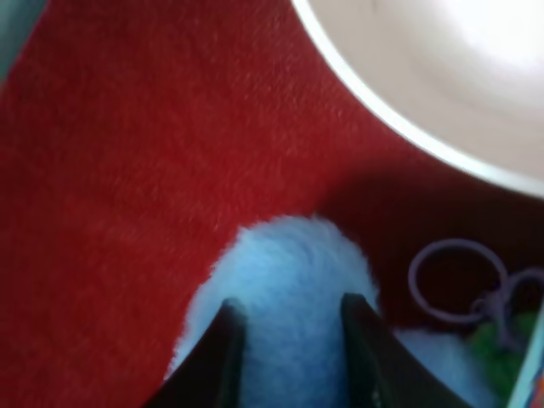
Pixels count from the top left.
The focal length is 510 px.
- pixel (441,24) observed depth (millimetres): 177
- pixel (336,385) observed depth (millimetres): 105
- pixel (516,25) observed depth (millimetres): 171
